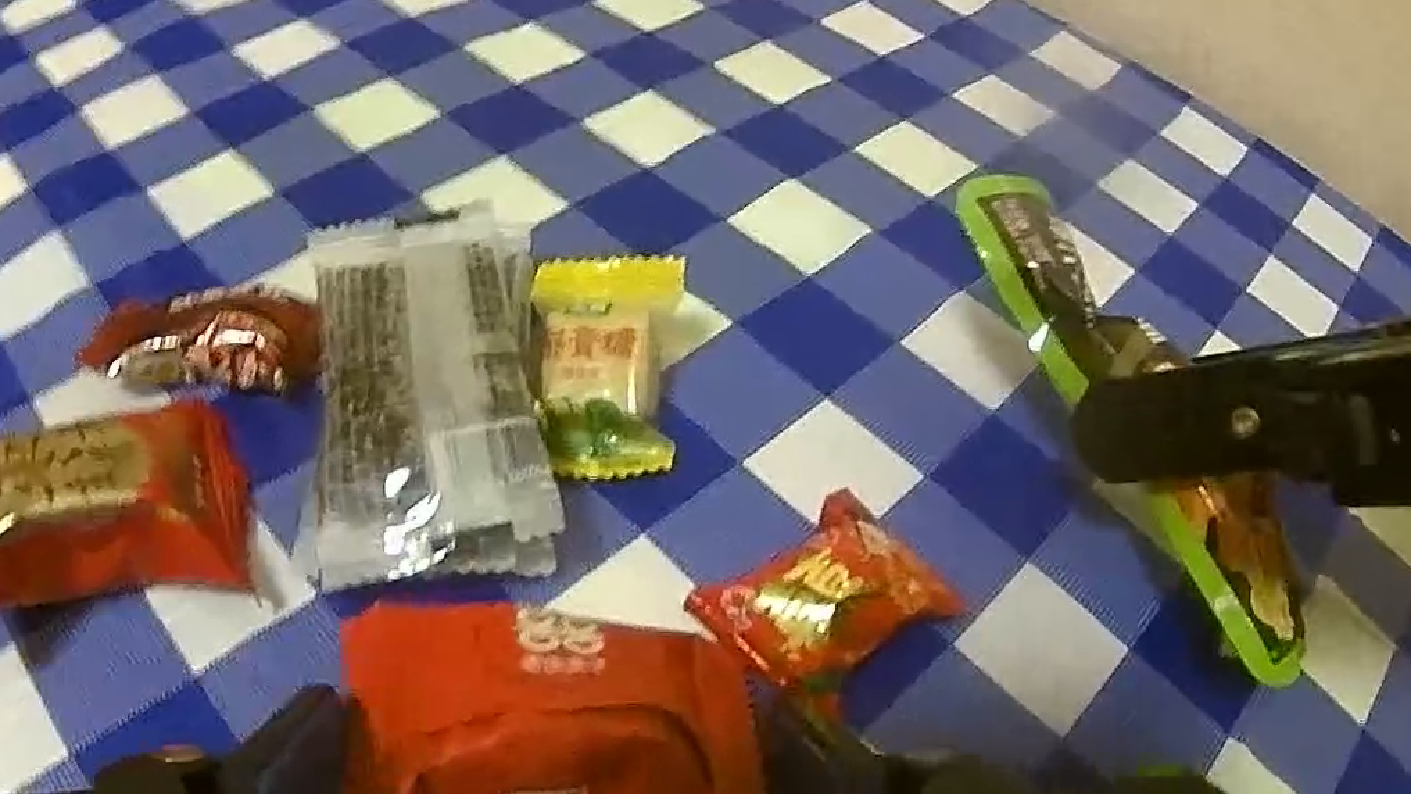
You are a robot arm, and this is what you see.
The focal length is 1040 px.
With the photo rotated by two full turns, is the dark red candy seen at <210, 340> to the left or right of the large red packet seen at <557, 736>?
Left.

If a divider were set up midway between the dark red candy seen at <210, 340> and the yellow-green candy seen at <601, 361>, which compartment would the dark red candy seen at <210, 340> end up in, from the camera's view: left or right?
Left.

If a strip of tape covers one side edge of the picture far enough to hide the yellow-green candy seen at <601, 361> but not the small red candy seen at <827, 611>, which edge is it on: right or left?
Left.

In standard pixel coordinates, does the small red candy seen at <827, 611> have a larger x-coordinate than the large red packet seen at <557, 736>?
Yes.

